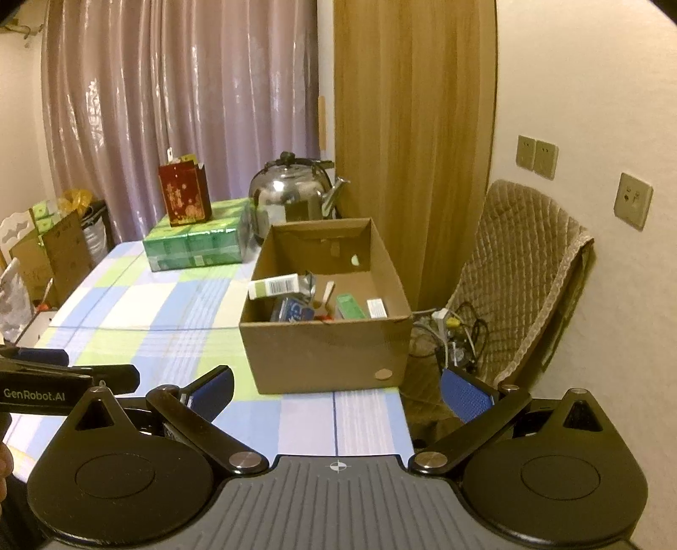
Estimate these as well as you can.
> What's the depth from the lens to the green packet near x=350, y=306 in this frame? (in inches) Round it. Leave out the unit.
20
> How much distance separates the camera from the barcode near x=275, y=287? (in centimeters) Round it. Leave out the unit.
42
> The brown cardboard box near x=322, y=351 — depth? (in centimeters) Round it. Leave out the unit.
39
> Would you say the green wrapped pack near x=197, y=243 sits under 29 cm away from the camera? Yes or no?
No.
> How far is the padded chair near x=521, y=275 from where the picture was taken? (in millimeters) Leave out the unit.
691
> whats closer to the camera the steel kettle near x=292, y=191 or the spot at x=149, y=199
steel kettle near x=292, y=191
